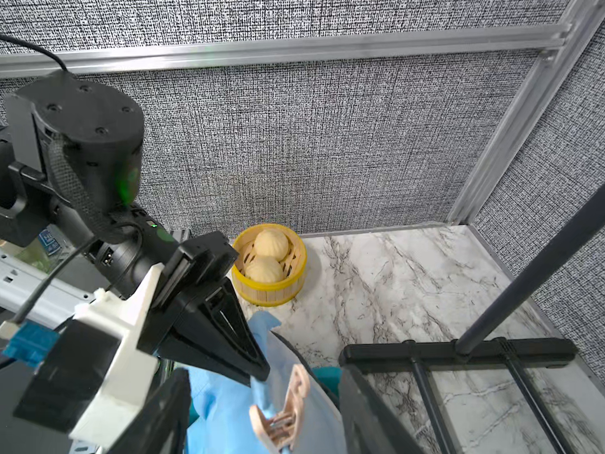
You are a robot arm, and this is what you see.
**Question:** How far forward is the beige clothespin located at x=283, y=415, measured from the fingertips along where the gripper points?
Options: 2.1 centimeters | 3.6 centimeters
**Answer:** 3.6 centimeters

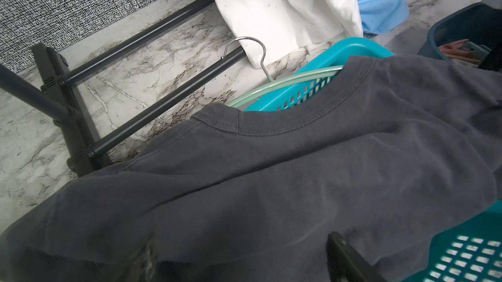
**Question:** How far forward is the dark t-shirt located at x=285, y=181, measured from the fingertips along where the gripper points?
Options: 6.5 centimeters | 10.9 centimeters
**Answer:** 6.5 centimeters

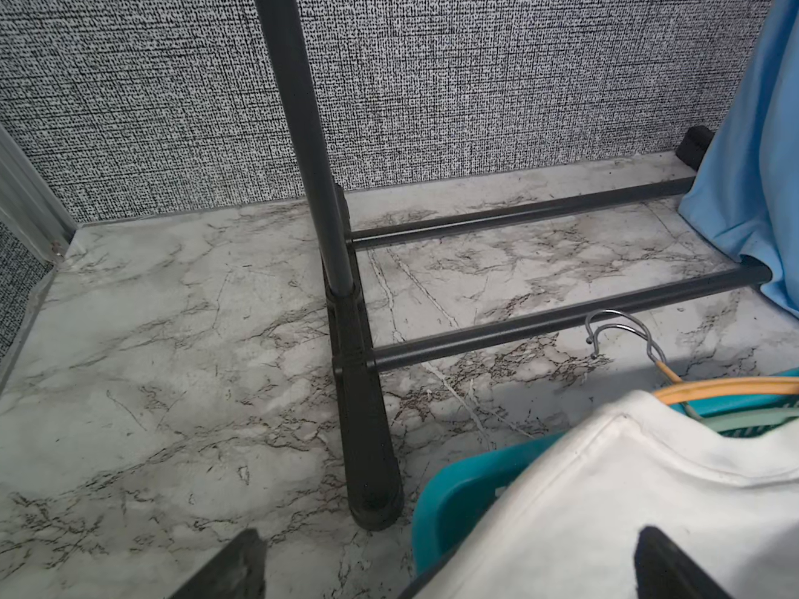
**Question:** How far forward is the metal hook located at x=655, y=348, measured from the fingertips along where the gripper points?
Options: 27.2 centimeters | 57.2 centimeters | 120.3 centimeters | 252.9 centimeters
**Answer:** 27.2 centimeters

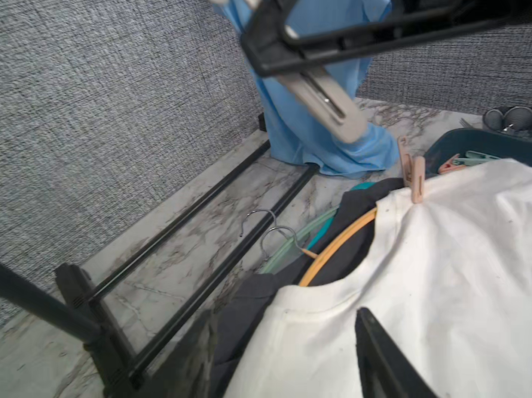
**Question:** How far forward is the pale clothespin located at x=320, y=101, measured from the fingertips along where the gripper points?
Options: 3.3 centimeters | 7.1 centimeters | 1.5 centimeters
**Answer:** 3.3 centimeters

